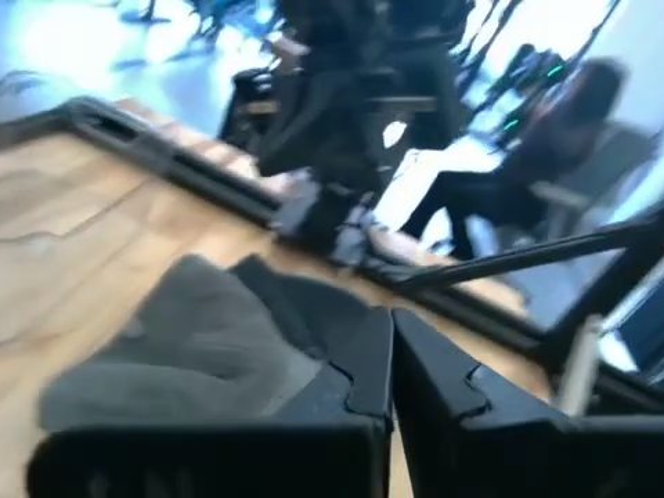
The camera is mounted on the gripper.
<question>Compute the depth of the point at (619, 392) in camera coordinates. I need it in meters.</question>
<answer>Roughly 0.618 meters</answer>
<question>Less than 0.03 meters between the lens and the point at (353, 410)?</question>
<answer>No</answer>
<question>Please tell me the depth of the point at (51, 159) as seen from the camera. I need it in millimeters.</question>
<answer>Roughly 550 millimeters</answer>
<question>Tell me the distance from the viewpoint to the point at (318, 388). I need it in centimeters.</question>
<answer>Roughly 6.7 centimeters</answer>
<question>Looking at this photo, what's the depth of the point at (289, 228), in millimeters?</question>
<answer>Roughly 603 millimeters</answer>
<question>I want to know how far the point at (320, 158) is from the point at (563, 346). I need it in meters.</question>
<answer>Roughly 0.485 meters</answer>
